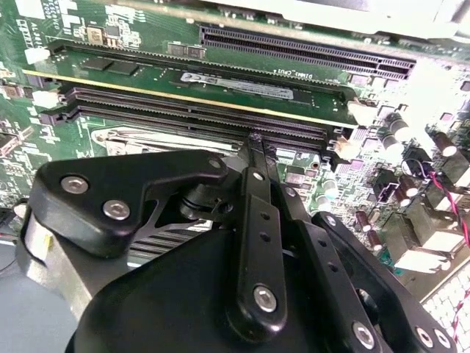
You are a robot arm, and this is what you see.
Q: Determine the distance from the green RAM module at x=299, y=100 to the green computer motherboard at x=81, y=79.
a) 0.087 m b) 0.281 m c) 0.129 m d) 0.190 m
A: a
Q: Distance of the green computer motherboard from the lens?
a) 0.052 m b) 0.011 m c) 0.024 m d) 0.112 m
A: d
